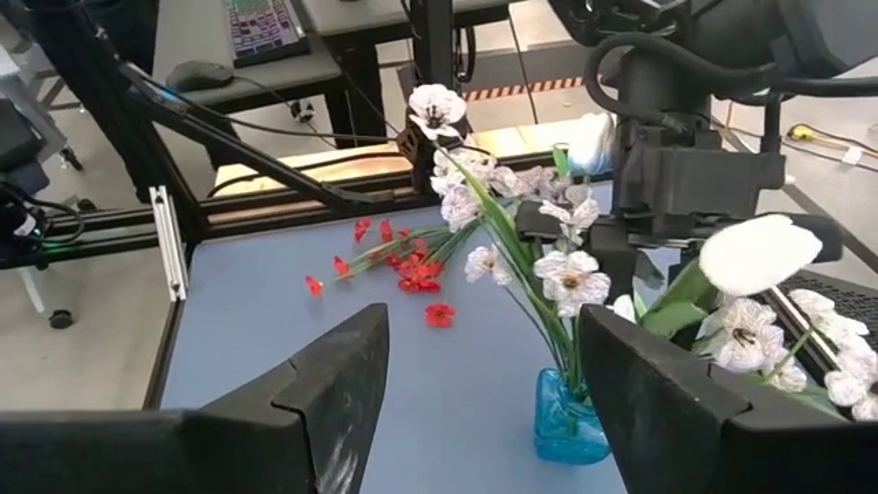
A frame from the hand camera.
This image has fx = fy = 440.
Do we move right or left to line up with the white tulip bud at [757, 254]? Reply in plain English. Right!
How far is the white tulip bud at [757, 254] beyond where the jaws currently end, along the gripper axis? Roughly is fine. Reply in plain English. Roughly 3 inches ahead of the tips.
